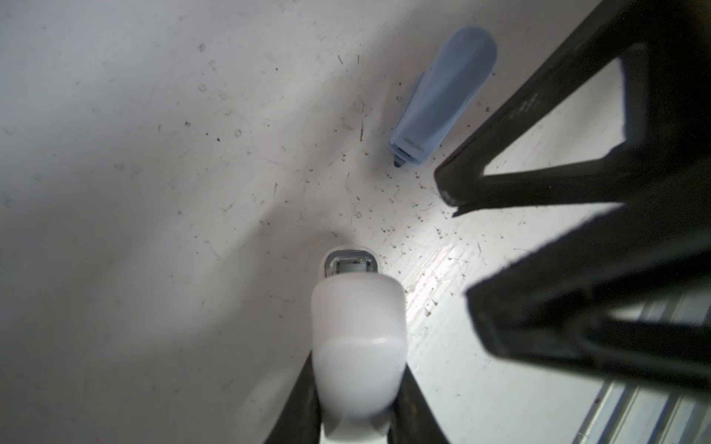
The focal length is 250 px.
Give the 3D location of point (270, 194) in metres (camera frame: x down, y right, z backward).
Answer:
(-0.011, -0.043, -0.130)

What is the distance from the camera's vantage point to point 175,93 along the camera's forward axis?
12.7 centimetres

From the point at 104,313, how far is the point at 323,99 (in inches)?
5.61

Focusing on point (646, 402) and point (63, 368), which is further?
point (646, 402)

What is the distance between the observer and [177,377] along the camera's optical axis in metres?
0.114

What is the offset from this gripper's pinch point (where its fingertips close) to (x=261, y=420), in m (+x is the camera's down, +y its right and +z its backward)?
(0.039, -0.043, -0.024)

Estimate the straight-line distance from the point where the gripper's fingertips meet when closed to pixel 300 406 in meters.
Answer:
0.031

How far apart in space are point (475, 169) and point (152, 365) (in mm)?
156

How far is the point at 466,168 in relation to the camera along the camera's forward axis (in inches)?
3.40

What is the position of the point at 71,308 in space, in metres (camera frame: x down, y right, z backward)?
(0.038, -0.124, -0.110)

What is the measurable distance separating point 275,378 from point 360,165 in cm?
11.0

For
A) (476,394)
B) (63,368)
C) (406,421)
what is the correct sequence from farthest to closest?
(476,394)
(63,368)
(406,421)

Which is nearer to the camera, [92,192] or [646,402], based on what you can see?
[92,192]

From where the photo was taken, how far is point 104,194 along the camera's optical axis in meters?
0.117

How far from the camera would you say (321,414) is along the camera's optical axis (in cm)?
7.1

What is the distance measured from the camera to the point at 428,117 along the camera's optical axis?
0.382ft

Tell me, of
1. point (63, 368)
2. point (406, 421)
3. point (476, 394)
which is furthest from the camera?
point (476, 394)

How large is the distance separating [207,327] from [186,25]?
5.75 inches

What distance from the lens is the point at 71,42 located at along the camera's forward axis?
122 millimetres

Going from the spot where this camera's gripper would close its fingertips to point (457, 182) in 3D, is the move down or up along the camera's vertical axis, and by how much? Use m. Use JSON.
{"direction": "up", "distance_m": 0.062}

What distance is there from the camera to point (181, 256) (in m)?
0.119

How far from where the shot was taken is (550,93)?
7.3 centimetres

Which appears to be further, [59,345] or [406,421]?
[59,345]

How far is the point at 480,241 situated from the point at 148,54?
20.3 cm

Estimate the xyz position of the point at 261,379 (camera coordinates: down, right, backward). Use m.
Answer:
(0.073, -0.044, -0.120)

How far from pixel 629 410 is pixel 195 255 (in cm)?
26.5

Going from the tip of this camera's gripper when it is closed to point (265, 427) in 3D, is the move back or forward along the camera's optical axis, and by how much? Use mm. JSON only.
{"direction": "forward", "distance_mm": 24}
